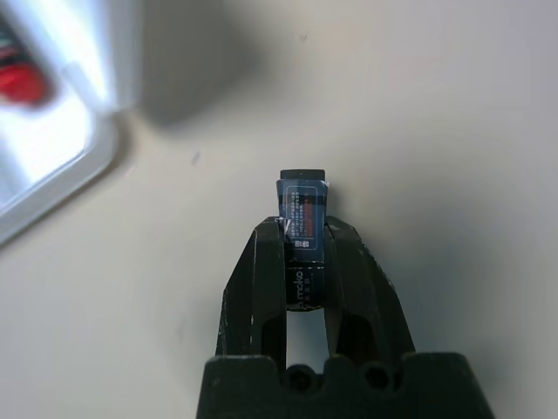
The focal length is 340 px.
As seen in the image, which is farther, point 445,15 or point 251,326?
point 445,15

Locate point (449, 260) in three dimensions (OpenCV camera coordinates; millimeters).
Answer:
(67, 20, 131)

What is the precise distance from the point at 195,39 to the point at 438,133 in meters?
0.106

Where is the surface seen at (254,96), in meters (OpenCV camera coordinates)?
(-0.008, -0.046, 0.139)

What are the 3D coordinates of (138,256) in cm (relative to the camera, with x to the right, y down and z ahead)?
(-5.3, 1.8, 13.3)

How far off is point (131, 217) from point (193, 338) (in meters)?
0.052

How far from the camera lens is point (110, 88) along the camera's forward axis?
12.2 centimetres

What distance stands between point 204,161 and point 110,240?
0.048 meters

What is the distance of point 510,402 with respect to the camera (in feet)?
0.413

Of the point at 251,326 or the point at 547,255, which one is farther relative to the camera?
the point at 547,255

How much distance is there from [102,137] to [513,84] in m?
0.166

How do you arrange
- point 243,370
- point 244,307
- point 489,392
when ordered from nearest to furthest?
point 243,370
point 244,307
point 489,392

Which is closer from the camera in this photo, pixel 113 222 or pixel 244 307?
pixel 244 307

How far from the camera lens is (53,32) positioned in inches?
5.35

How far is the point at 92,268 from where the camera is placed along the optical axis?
0.133 metres

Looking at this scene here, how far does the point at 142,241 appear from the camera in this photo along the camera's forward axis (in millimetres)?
134

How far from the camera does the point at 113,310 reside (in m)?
0.131

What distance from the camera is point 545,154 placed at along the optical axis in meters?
0.134

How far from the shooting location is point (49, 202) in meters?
0.132

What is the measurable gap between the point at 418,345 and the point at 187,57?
0.145 m

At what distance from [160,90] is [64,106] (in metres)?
0.038

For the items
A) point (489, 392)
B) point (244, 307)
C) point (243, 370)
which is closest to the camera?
point (243, 370)

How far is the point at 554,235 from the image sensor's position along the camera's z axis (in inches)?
5.17
